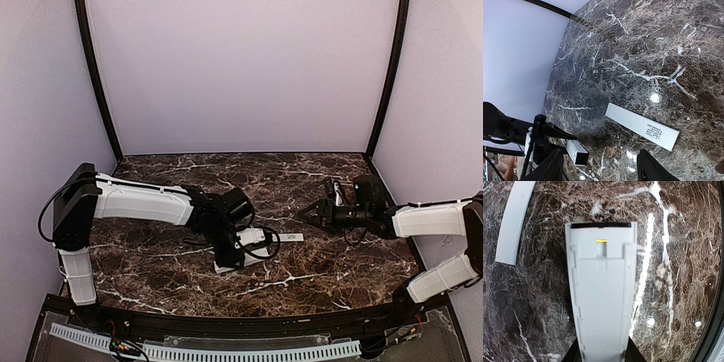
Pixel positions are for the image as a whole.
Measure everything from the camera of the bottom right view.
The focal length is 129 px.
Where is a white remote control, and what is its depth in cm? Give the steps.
Location: (601, 294)
Endpoints: (570, 292), (634, 292)
Size in pixels = 634 - 570 = 64 px
Real size ~ 2.8 cm
Depth = focal length * real size / size in pixels = 129 * 2.8 / 64 = 5.6 cm
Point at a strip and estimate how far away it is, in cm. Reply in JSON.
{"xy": [515, 222], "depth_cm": 10.3}
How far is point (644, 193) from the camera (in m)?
0.11
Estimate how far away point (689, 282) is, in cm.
12.0
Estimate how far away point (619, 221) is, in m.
0.11
